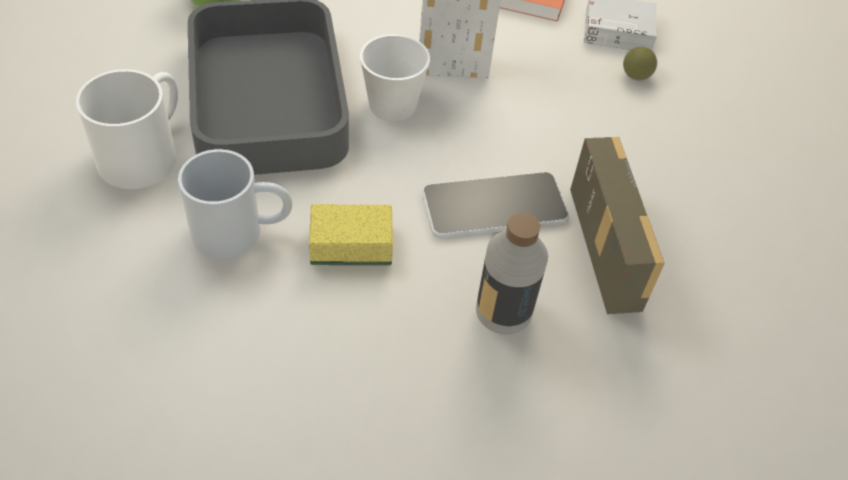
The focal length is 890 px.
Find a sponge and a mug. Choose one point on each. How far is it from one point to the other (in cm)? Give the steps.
Sponge: pixel (350, 234), depth ≈ 91.7 cm
Mug: pixel (133, 142), depth ≈ 93.2 cm
Gap in the image plane ≈ 24.7 cm
Depth gap = 93.2 − 91.7 = 1.5 cm
Straight-line distance = √(gap in the image plane² + depth gap²) = √(24.7² + 1.5²) = 24.7 cm
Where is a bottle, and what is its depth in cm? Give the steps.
Position in the image: (512, 276)
Opposite edges: (483, 266), (541, 280)
Size in the image = √((541 − 483)² + (280 − 266)²) = 60 px
Physical size ≈ 5.6 cm
Depth = focal length × physical size / size in the image = 890 × 5.6 / 60 = 83.1 cm
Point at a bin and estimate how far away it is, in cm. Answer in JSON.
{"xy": [267, 84], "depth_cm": 109.9}
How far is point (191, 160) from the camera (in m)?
0.898
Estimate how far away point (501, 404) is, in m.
0.846
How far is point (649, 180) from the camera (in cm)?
104.2
